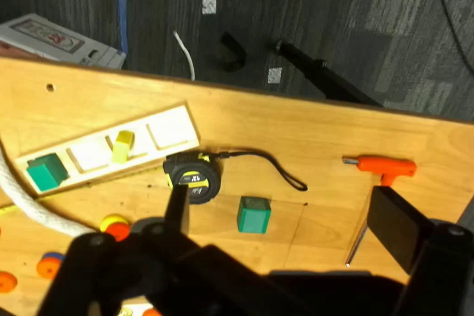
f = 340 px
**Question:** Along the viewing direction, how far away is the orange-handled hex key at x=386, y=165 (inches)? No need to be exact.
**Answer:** Close to 16in.

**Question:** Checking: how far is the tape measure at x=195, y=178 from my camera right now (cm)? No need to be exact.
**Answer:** Maybe 40cm.

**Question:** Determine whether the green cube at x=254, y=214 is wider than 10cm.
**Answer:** no

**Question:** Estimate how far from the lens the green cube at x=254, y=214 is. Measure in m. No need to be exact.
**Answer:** Approximately 0.43m.

